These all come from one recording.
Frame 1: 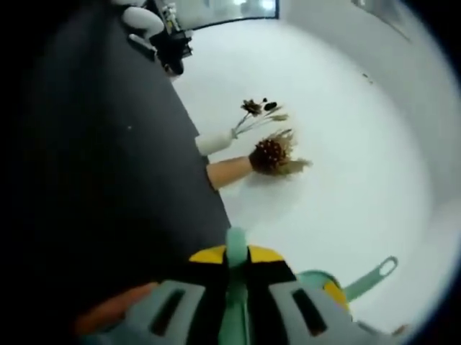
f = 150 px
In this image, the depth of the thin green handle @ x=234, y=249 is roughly 91 mm.
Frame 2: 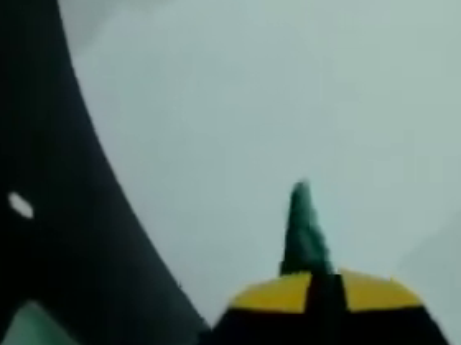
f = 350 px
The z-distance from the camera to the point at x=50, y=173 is 313 mm.
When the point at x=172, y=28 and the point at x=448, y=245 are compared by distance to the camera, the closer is the point at x=172, y=28.
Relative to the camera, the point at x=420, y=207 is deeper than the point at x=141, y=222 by 129 mm.
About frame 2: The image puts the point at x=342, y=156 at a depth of 669 mm.
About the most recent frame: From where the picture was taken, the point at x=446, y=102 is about 685 mm away.
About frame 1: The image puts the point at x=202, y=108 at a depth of 758 mm.
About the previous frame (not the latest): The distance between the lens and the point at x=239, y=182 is 611 mm.
